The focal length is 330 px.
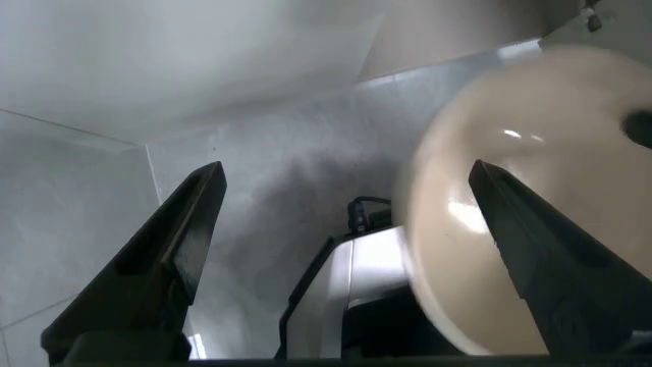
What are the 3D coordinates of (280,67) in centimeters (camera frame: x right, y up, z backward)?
(-5.2, 13.9, -39.0)

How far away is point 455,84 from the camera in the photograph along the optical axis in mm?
742

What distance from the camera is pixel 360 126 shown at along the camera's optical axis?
721 mm

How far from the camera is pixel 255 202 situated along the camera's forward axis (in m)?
0.702

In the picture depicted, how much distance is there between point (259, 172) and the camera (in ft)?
2.308

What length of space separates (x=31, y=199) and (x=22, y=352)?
0.548 ft

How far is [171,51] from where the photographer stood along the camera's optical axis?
28.4 cm

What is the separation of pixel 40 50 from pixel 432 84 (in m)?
0.681

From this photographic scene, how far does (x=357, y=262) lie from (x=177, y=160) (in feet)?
1.454

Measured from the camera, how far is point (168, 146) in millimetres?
690

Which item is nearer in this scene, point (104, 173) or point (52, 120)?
point (52, 120)

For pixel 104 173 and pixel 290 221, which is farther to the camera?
pixel 290 221

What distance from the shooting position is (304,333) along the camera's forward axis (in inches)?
19.31

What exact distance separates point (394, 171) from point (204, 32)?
20.90 inches

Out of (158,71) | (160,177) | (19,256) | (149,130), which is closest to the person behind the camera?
(158,71)

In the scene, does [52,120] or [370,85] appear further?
[370,85]

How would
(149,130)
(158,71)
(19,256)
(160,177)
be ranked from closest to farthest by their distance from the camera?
(158,71) < (19,256) < (149,130) < (160,177)

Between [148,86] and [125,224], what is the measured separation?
13.08 inches

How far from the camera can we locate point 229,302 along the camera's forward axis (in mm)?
697

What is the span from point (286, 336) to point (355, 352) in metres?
0.106

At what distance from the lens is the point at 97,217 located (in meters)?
0.501

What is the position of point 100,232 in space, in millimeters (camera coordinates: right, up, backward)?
(-340, -71, -500)

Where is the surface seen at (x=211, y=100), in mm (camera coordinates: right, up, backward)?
(-146, 110, -427)
